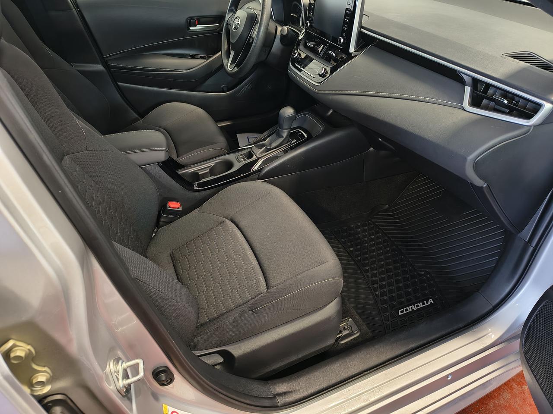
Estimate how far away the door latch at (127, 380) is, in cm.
55.0
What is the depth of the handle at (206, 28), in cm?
168.6
